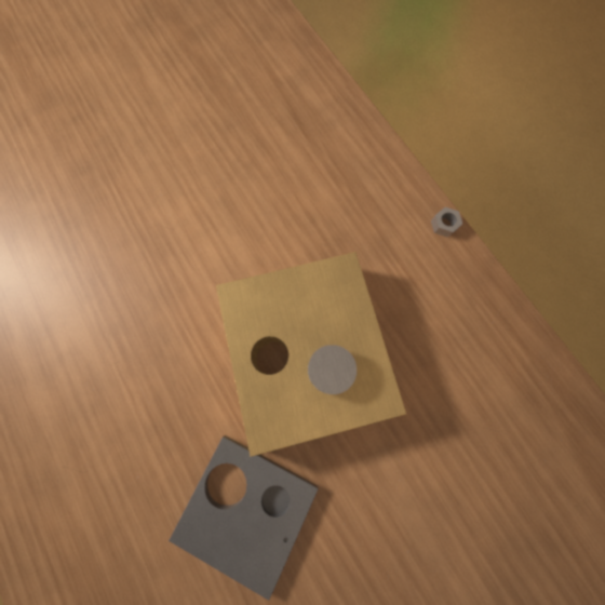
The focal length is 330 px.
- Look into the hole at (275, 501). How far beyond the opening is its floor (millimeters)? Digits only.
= 10
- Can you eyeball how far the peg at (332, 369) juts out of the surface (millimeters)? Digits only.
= 21
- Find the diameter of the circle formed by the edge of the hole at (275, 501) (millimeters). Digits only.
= 32
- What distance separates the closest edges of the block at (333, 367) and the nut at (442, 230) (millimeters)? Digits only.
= 127
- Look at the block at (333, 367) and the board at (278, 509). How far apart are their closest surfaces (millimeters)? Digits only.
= 5
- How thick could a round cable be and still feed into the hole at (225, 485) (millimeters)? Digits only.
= 47
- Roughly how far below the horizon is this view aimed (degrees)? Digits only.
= 76
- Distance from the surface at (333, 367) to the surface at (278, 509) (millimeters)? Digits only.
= 178
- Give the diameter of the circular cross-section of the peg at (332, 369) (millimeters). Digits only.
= 50
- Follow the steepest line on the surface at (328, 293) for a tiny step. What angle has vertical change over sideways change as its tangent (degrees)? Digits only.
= 0
